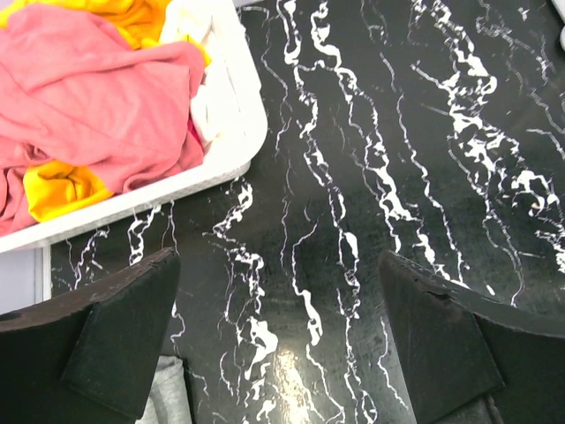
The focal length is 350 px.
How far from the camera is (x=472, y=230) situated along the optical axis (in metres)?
0.333

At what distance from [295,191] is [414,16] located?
255mm

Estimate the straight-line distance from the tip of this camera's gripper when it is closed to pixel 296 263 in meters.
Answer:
0.208

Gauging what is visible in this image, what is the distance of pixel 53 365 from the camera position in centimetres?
6.8

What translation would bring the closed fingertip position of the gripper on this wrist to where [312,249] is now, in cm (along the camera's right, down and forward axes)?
(3.2, 1.6, 20.6)

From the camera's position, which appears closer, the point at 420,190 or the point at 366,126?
the point at 420,190

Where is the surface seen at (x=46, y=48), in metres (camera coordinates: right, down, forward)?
(-0.206, -0.145, 0.296)

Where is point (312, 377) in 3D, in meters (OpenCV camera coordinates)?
(0.027, 0.154, 0.325)

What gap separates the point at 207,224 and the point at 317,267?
0.130 meters

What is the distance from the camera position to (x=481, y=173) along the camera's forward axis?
0.345 meters

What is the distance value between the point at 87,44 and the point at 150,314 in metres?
0.297

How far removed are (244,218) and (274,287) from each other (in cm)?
8.2

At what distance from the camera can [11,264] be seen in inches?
15.70

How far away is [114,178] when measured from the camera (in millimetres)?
292

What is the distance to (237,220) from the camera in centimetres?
37.7

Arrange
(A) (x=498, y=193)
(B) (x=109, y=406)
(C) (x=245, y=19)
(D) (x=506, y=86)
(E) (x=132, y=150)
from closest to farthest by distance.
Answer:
1. (B) (x=109, y=406)
2. (E) (x=132, y=150)
3. (A) (x=498, y=193)
4. (D) (x=506, y=86)
5. (C) (x=245, y=19)

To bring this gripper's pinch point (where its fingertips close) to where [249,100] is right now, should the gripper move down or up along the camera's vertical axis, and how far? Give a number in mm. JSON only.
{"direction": "up", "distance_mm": 117}

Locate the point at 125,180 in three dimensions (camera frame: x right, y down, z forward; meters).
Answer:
(-0.136, -0.030, 0.294)

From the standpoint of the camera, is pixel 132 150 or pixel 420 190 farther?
pixel 420 190

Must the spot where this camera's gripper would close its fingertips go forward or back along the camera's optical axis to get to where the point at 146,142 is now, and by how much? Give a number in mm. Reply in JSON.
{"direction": "forward", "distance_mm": 139}

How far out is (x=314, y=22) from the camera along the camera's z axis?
0.425 metres

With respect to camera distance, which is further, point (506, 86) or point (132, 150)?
point (506, 86)

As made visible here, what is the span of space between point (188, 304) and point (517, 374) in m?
0.339

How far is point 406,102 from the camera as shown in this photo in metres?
0.378

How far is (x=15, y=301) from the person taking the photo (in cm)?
39.3

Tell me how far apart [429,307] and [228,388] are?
29.2 centimetres

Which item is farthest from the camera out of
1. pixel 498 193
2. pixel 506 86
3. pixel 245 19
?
pixel 245 19
